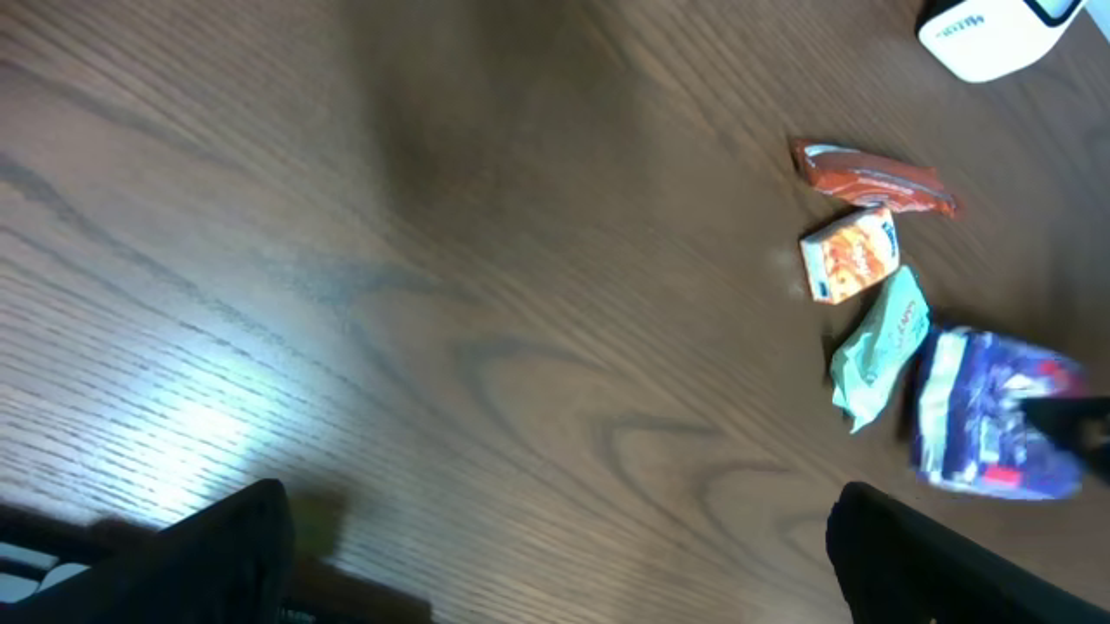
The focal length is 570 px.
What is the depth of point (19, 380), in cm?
27.3
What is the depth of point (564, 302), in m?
0.372
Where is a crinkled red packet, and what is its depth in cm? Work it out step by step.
Location: (873, 181)
Edge pixels: (867, 206), (880, 156)
Span in pixels = sqrt((880 - 867)^2 + (206 - 156)^2) = 52 px
Physical span: about 3.8 cm
Depth = focal length * physical span / span in pixels = 570 * 3.8 / 52 = 41.7 cm
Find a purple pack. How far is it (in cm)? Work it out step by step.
Location: (984, 456)
Edge pixels: (996, 496), (1001, 336)
Span in pixels = sqrt((1001 - 996)^2 + (496 - 336)^2) = 160 px
Physical span: about 13.7 cm
Depth = focal length * physical span / span in pixels = 570 * 13.7 / 160 = 48.8 cm
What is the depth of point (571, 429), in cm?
38.4
